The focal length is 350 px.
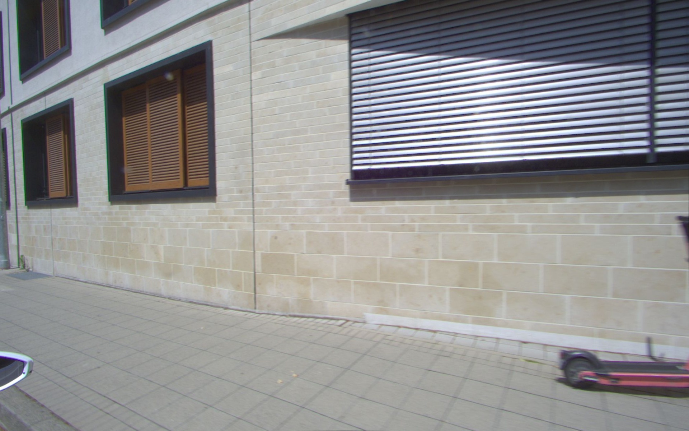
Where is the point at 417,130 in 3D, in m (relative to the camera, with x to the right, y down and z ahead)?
(0.77, -0.92, 3.70)

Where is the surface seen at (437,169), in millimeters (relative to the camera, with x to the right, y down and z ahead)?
(979, -537, 3738)

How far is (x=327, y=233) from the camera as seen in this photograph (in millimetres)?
4154

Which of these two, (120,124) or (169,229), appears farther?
(120,124)

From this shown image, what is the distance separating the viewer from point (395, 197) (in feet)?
12.5

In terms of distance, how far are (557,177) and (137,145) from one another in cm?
660

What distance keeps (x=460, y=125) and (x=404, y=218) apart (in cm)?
105

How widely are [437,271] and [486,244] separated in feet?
1.79

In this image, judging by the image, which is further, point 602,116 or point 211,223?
point 211,223

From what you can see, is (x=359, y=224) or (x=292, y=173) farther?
(x=292, y=173)

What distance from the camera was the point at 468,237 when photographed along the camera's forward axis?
354cm

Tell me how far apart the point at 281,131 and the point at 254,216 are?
42.8 inches

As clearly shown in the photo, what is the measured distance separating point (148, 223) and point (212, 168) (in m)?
1.94

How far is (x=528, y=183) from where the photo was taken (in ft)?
10.9

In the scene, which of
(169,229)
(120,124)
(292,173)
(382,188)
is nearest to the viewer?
(382,188)

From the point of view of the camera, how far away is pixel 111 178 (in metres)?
6.45

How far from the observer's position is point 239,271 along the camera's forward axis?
15.6 feet

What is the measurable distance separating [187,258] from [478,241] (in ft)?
13.7

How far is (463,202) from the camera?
355 cm

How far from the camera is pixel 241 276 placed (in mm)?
4708

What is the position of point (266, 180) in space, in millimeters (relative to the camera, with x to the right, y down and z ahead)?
(-1003, -502, 4486)

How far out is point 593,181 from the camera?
10.3 feet

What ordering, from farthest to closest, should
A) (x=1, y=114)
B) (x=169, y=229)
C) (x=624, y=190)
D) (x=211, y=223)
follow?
(x=1, y=114) > (x=169, y=229) > (x=211, y=223) > (x=624, y=190)
